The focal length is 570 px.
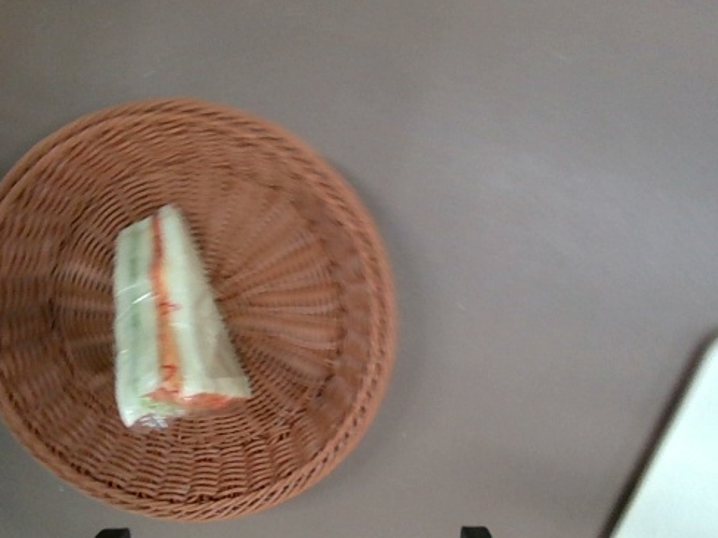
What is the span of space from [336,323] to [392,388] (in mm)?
74

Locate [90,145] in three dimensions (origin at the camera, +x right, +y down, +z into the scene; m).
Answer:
(-0.174, -0.080, 0.381)

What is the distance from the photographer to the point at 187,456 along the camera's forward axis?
411mm

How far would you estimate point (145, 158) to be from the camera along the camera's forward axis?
1.303ft

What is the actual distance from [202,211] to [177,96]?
86 mm

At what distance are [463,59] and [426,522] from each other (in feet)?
1.191

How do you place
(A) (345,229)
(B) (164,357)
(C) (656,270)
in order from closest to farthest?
1. (B) (164,357)
2. (A) (345,229)
3. (C) (656,270)

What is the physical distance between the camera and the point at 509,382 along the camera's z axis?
17.61 inches

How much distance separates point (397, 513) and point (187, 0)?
420 mm

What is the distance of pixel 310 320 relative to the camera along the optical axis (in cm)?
42.1

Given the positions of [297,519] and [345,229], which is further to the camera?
[297,519]

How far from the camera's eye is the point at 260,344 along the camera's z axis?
424mm

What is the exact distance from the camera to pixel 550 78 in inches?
16.77

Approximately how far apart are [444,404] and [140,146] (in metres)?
0.291

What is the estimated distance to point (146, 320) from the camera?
359mm

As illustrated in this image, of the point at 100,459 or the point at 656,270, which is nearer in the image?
the point at 100,459

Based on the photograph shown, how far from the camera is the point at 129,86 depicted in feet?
1.388

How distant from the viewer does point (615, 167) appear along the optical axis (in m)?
0.432

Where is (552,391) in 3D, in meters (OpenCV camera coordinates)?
(0.155, 0.098, 0.449)

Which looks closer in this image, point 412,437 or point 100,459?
point 100,459

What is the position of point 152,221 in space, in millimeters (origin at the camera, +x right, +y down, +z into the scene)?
(-142, -32, 400)

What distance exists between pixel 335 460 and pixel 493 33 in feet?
1.079

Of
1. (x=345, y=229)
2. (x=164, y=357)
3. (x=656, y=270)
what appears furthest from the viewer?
(x=656, y=270)
